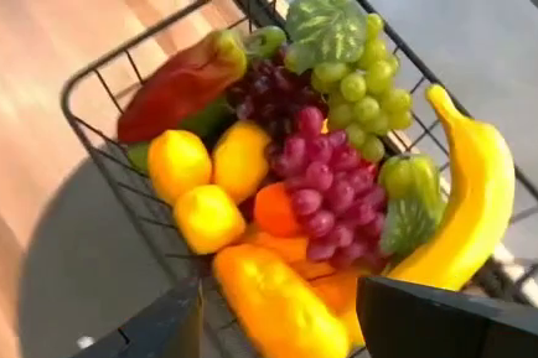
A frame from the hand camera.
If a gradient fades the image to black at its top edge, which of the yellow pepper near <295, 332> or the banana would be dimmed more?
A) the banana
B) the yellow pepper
A) the banana
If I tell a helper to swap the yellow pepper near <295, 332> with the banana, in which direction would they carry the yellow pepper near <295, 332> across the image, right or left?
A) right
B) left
A) right
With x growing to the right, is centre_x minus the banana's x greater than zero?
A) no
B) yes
A) no
